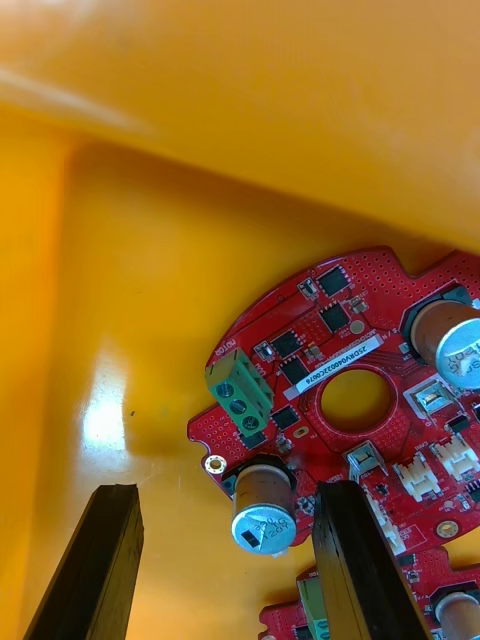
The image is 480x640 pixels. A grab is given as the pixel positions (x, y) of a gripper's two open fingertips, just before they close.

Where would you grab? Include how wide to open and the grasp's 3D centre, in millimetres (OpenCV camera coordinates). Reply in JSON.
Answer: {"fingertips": [[189, 421], [299, 353]], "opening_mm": 33, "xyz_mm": [3, 20, 98]}

